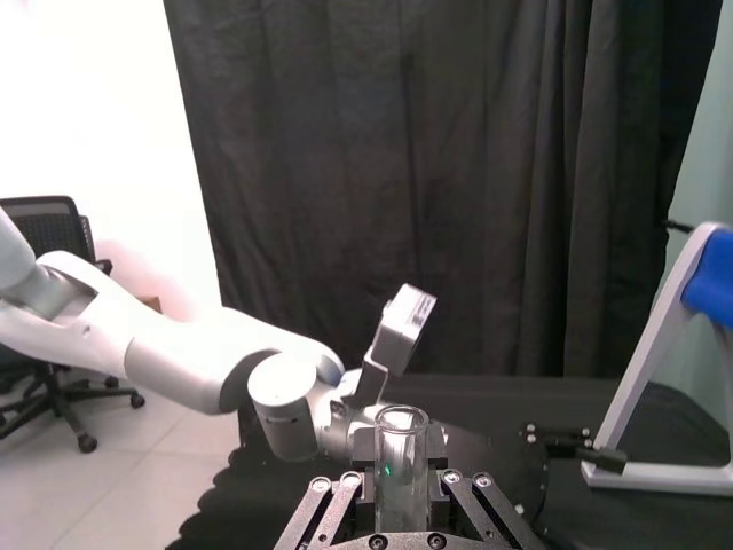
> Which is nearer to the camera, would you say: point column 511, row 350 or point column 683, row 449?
point column 683, row 449
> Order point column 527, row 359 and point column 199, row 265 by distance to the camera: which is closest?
point column 527, row 359
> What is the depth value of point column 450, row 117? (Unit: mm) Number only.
1086
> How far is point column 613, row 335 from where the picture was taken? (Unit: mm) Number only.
789
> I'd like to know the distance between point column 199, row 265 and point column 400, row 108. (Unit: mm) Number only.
1476
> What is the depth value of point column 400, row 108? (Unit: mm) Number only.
1100
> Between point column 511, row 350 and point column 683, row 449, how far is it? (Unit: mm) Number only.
623
